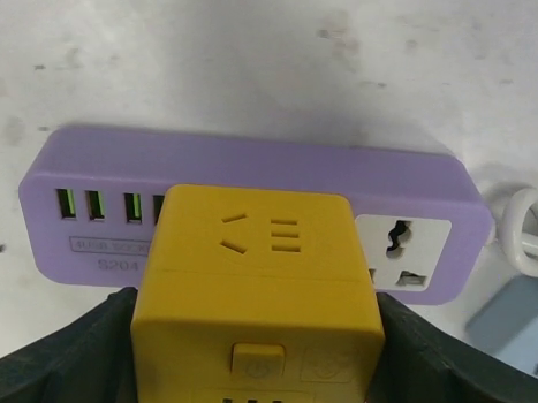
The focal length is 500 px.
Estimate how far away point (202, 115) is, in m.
0.183
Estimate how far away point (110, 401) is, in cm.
10.8
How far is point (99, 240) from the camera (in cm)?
16.7
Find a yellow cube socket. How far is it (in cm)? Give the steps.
Pixel: (258, 326)
Opposite edges: (133, 320), (381, 331)
Size in pixels = √((381 − 133)² + (331 − 320)²) = 248 px
True size ≈ 5.4 cm
Depth = focal length × true size / size in pixels = 500 × 5.4 / 248 = 10.9 cm
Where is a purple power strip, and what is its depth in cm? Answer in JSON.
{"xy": [113, 161], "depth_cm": 16.3}
